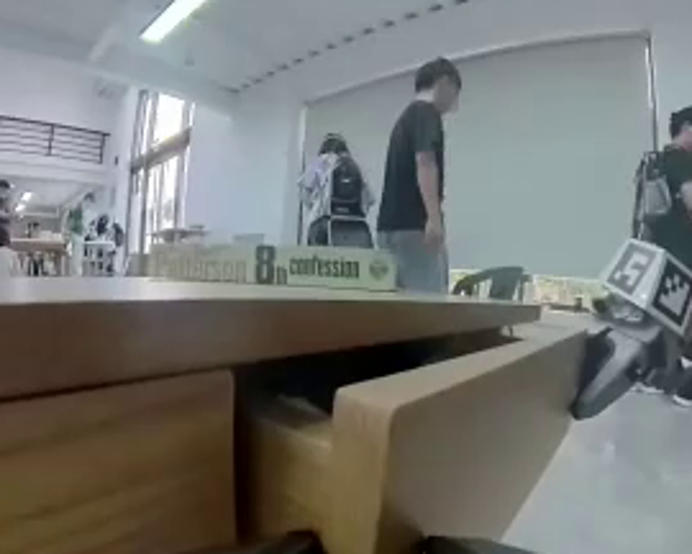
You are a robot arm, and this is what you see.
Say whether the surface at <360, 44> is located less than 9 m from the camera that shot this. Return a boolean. True
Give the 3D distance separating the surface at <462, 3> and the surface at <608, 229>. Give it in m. Roughly 2.31 m
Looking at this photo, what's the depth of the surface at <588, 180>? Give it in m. Roughly 2.51 m
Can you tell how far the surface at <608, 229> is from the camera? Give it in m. Roughly 2.41 m
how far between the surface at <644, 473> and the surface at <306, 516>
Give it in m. Roughly 1.23 m
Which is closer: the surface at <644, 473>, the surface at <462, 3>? The surface at <644, 473>
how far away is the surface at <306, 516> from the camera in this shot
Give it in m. Roughly 0.09 m
